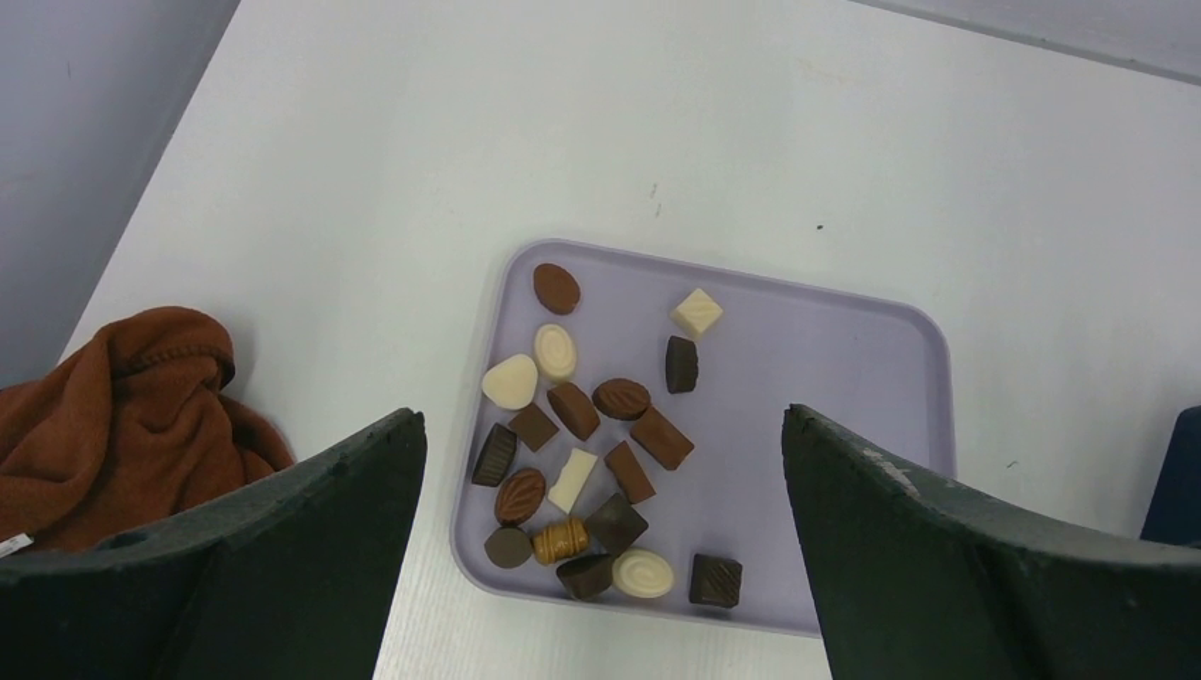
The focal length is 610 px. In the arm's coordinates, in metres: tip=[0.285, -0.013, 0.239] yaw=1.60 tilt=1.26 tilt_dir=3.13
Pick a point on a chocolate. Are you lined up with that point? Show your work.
Chocolate: at (656, 435)
Where the gripper would land if lowered vertically: (560, 512)
Offset right in the picture ≈ 0.055 m
Offset up in the picture ≈ 0.044 m
Picture right, in the arm's axes = (cos(yaw), sin(yaw)) = (cos(1.60), sin(1.60)) = (-0.029, 1.000)
Picture up, in the arm's axes = (-sin(yaw), cos(yaw)) = (-1.000, -0.029)
Move = offset right · picture right + offset up · picture up = 0.055 · (-0.029, 1.000) + 0.044 · (-1.000, -0.029) = (-0.046, 0.054) m
New position = tip + move = (0.285, -0.013) + (-0.046, 0.054) = (0.239, 0.041) m
Distance to move = √((-0.046)² + 0.054²) = 0.071 m
Lined up (within 0.02 m)? 0.071 ≥ 0.02, so no
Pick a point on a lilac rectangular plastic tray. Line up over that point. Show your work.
Lilac rectangular plastic tray: at (840, 353)
Where the gripper would land if lowered vertically: (560, 512)
Offset right in the picture ≈ 0.189 m
Offset up in the picture ≈ 0.108 m
Picture right, in the arm's axes = (cos(yaw), sin(yaw)) = (cos(1.60), sin(1.60)) = (-0.029, 1.000)
Picture up, in the arm's axes = (-sin(yaw), cos(yaw)) = (-1.000, -0.029)
Move = offset right · picture right + offset up · picture up = 0.189 · (-0.029, 1.000) + 0.108 · (-1.000, -0.029) = (-0.113, 0.186) m
New position = tip + move = (0.285, -0.013) + (-0.113, 0.186) = (0.172, 0.173) m
Distance to move = √((-0.113)² + 0.186²) = 0.218 m
Lined up before moving (within 0.02 m)? 0.218 ≥ 0.02, so no
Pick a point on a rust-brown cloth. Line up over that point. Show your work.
Rust-brown cloth: at (131, 445)
Where the gripper would land if lowered vertically: (560, 512)
Offset right in the picture ≈ -0.205 m
Offset up in the picture ≈ 0.023 m
Picture right, in the arm's axes = (cos(yaw), sin(yaw)) = (cos(1.60), sin(1.60)) = (-0.029, 1.000)
Picture up, in the arm's axes = (-sin(yaw), cos(yaw)) = (-1.000, -0.029)
Move = offset right · picture right + offset up · picture up = -0.205 · (-0.029, 1.000) + 0.023 · (-1.000, -0.029) = (-0.017, -0.206) m
New position = tip + move = (0.285, -0.013) + (-0.017, -0.206) = (0.268, -0.219) m
Distance to move = √((-0.017)² + (-0.206)²) = 0.207 m
Lined up before moving (within 0.02 m)? 0.207 ≥ 0.02, so no
